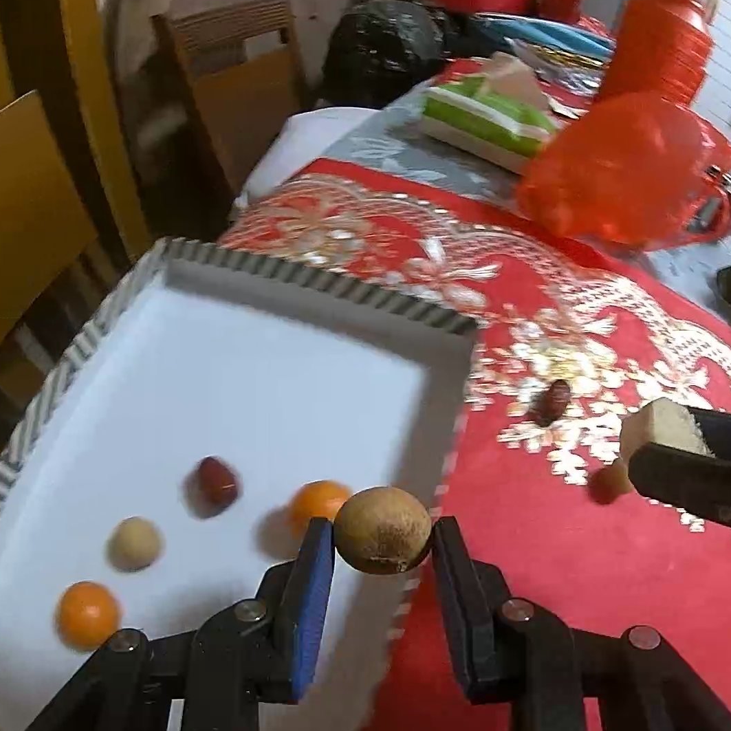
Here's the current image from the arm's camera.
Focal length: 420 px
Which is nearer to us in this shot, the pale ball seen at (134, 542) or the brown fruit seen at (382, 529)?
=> The brown fruit is closest.
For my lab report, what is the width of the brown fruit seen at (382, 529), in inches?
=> The brown fruit seen at (382, 529): about 1.1 inches.
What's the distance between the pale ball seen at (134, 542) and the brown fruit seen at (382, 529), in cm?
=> Best guess: 13.5 centimetres.
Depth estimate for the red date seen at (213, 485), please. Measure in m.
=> 0.192 metres, roughly.
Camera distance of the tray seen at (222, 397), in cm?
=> Looks like 23.2 centimetres.
